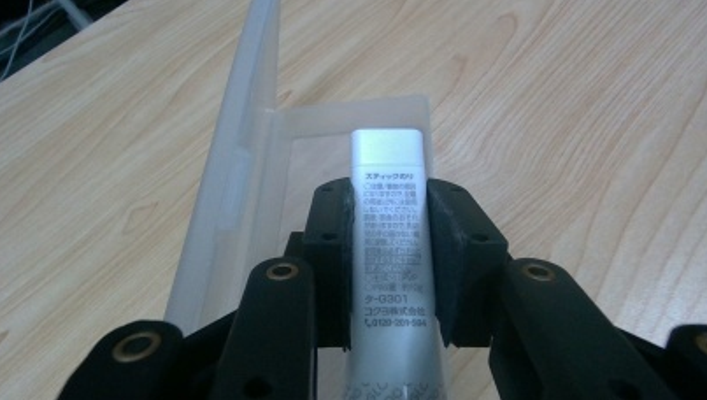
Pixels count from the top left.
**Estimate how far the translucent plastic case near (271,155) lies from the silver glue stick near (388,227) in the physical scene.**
~10.5 cm

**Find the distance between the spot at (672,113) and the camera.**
~16.4 cm

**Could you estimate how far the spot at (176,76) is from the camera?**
~24.0 cm

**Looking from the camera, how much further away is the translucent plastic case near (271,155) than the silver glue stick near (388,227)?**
~8.9 cm

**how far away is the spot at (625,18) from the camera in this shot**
~19.5 cm

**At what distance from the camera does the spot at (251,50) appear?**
~10.1 cm

